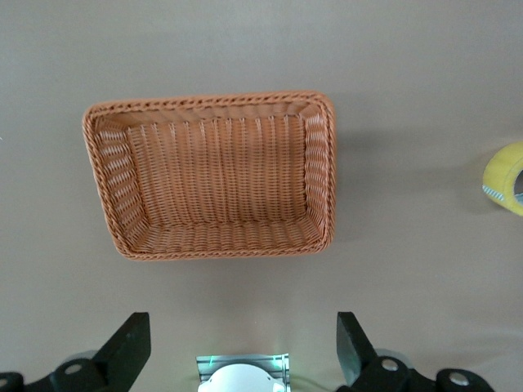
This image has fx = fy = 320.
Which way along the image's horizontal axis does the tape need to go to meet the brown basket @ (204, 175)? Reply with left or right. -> Left
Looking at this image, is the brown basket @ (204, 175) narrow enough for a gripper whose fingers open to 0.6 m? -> Yes
